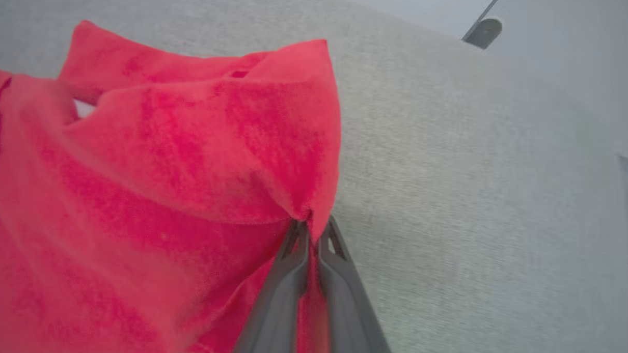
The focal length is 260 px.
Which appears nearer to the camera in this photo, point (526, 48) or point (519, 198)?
point (519, 198)

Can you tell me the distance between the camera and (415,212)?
19.3 centimetres

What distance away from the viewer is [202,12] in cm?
21.6

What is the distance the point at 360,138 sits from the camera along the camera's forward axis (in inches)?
7.96

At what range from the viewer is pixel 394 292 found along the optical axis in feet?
0.58

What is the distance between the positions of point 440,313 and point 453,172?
0.11 meters

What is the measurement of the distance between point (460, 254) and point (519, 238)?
0.06 m

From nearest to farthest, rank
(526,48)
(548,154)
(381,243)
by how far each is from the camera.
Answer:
1. (381,243)
2. (548,154)
3. (526,48)

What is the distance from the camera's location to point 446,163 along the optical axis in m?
0.21

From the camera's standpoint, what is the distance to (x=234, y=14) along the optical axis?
8.73 inches

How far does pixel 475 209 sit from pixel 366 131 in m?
0.11

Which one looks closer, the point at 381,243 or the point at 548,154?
the point at 381,243

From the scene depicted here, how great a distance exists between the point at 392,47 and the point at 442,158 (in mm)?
117

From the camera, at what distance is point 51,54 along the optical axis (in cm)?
17.8

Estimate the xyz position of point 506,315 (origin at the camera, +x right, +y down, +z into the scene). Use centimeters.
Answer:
(14.1, 10.2, 18.4)

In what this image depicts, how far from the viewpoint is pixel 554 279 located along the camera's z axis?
0.20 meters

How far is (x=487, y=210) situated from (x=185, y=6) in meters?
0.31

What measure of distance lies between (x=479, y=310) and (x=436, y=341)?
0.133ft

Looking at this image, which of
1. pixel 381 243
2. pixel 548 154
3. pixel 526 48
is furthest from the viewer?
pixel 526 48

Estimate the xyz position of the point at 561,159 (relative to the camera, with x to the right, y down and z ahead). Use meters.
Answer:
(0.237, -0.016, 0.239)

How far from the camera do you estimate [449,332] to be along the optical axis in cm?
17.6

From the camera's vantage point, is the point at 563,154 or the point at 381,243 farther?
the point at 563,154

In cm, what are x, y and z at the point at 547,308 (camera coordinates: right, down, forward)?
(18.0, 10.2, 19.1)
